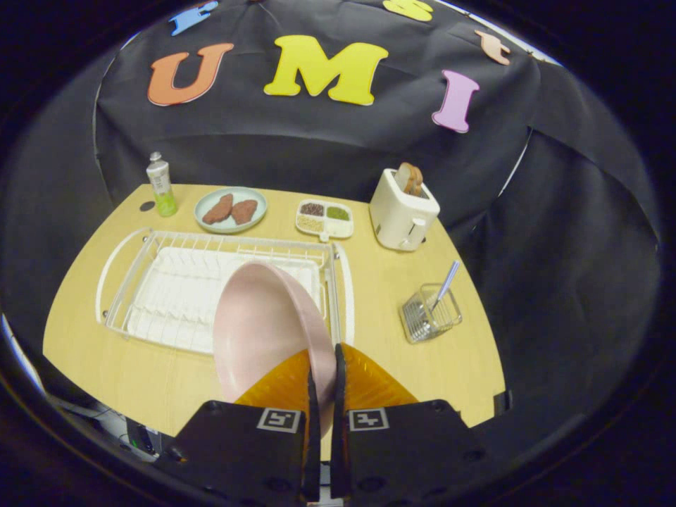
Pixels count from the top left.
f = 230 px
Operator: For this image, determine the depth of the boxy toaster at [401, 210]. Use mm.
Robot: Depth: 519 millimeters.
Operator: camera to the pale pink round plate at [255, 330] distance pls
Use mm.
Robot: The depth is 216 millimeters.
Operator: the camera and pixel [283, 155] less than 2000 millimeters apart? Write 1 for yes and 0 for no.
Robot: 1
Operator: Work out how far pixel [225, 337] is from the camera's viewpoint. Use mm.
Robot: Close to 218 millimeters.
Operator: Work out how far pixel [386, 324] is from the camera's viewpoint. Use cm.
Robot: 45.0 centimeters.
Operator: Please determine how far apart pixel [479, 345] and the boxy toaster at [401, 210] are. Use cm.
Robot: I'd say 43.6 centimeters.
